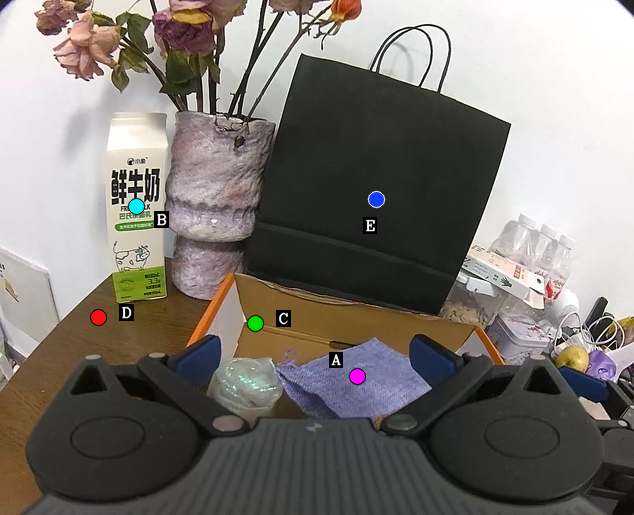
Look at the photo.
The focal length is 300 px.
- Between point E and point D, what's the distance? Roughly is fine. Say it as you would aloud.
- Thirty-six centimetres
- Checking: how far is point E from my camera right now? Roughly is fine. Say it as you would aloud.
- Thirty-one centimetres
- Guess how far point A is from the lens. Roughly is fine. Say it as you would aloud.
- Twenty-four centimetres
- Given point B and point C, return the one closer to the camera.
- Point B
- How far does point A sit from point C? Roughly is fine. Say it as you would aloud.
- Sixteen centimetres
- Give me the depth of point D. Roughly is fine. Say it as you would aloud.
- Twenty-nine centimetres
